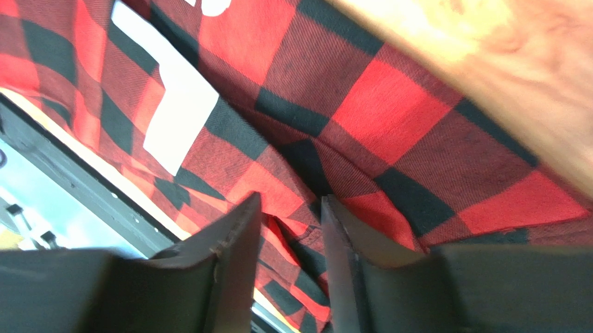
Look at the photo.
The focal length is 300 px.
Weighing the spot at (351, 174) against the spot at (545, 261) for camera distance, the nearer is the spot at (545, 261).
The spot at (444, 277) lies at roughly 35 mm from the camera.
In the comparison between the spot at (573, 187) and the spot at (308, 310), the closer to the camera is the spot at (573, 187).
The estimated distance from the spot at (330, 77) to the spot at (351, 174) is 50 mm.
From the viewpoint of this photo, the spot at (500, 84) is 114 mm away.
